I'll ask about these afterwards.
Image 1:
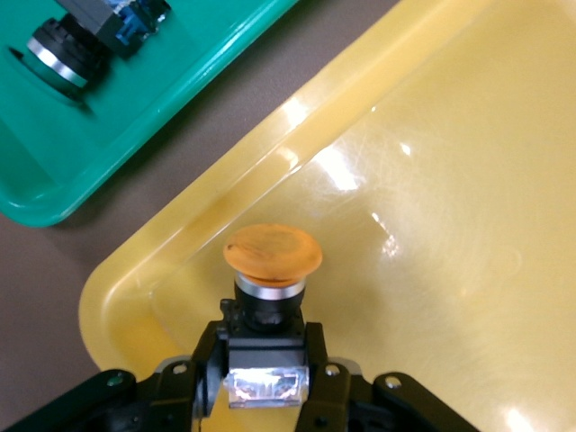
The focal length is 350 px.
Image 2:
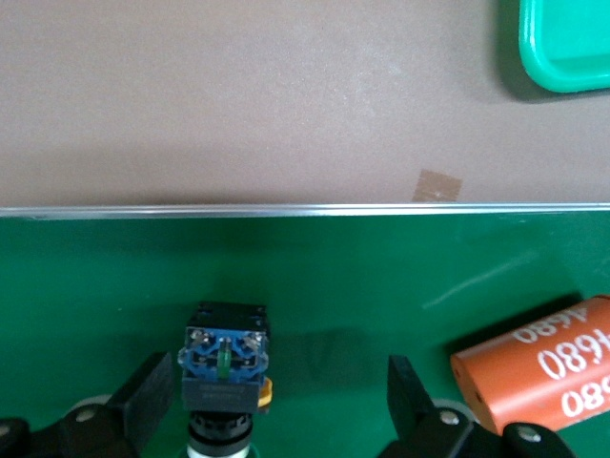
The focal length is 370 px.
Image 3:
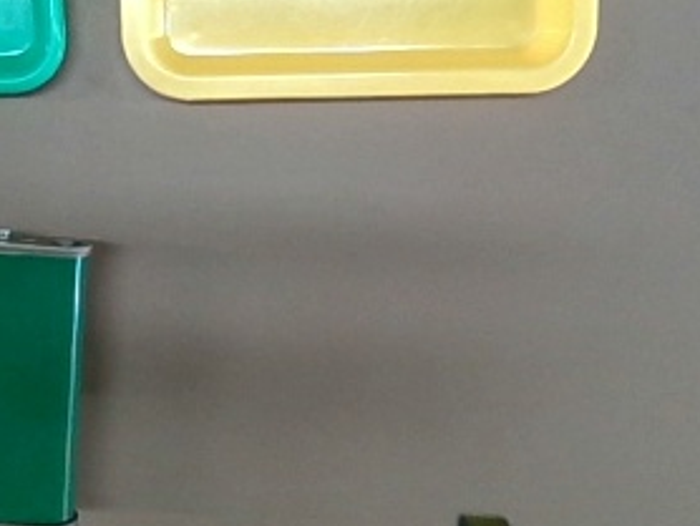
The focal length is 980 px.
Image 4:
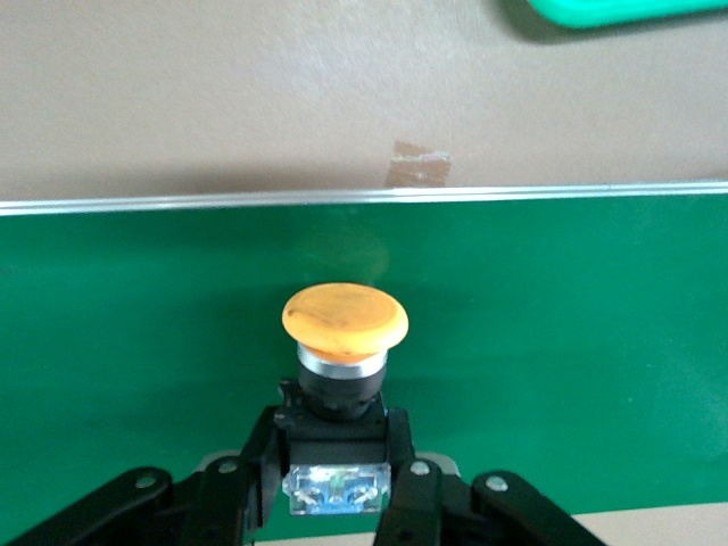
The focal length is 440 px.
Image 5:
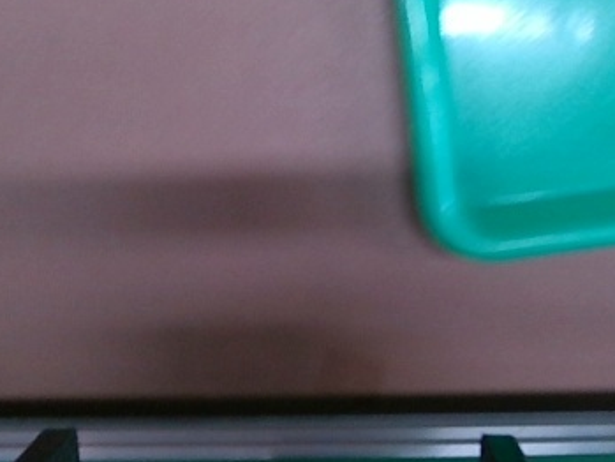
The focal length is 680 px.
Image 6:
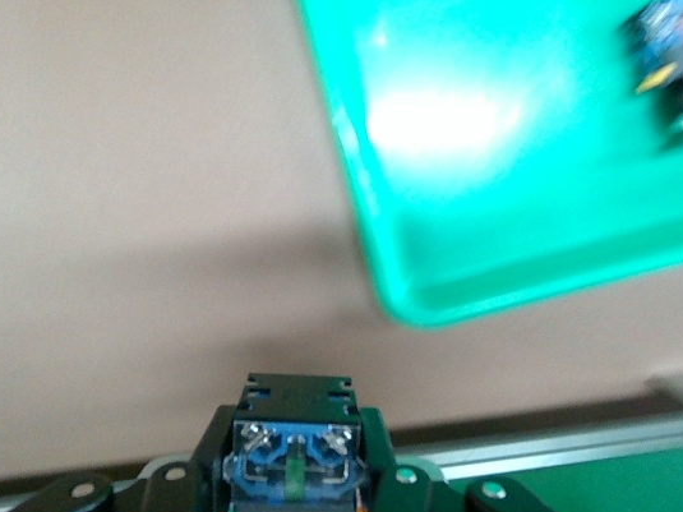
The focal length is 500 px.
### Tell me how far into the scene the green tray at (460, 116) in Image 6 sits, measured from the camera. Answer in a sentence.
I'd estimate 284 mm.

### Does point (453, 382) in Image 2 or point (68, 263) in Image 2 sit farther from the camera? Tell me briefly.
Point (453, 382) in Image 2.

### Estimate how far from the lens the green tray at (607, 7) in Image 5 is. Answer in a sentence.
It's roughly 284 mm from the lens.

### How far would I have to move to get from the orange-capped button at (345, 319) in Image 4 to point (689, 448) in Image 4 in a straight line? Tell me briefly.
Estimated: 178 mm.

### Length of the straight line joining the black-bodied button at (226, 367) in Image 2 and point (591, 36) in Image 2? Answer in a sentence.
I'd say 282 mm.

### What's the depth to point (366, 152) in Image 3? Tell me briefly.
Close to 575 mm.

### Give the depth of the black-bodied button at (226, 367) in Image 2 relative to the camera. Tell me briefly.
Somewhere near 150 mm.

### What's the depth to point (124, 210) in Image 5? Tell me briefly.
Around 310 mm.

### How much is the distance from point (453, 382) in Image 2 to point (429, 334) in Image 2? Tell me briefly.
Around 32 mm, point to point.

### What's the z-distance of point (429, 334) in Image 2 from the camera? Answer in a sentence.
That's 186 mm.

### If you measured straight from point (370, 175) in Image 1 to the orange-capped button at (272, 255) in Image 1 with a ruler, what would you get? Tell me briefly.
Approximately 79 mm.

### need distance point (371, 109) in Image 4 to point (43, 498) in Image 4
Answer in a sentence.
I get 217 mm.

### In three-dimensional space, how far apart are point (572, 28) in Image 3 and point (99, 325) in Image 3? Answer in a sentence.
My estimate is 324 mm.

